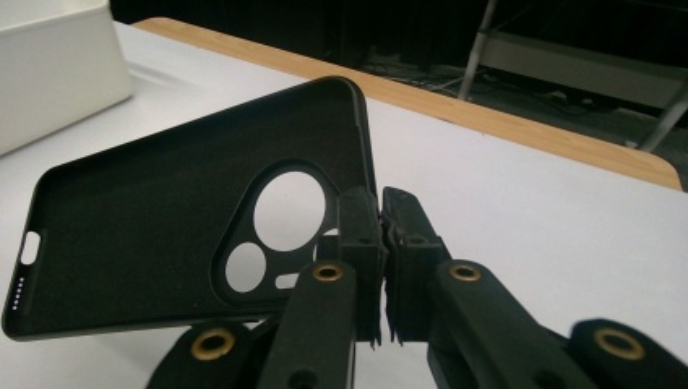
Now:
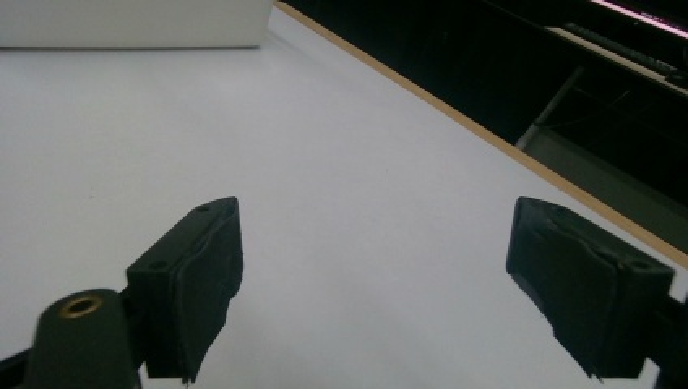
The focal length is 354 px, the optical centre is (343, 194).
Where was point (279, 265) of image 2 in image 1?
hidden
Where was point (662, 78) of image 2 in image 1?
out of view
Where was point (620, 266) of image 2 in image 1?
on the gripper
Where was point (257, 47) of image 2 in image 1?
[132, 97]
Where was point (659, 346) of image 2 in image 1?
on the gripper
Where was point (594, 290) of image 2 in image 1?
on the gripper
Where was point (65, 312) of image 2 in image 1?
on the gripper
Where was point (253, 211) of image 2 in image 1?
hidden
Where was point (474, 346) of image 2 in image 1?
[392, 373]
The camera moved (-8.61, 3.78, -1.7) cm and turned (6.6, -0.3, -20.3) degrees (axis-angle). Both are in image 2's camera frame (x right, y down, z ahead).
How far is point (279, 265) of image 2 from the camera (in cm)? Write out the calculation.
Same point in image 1: hidden, so can't triangulate
Depth by eye ~ 19.6 cm
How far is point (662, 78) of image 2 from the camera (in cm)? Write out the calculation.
Same point in image 1: out of view, so can't triangulate
Depth by eye ~ 107.7 cm
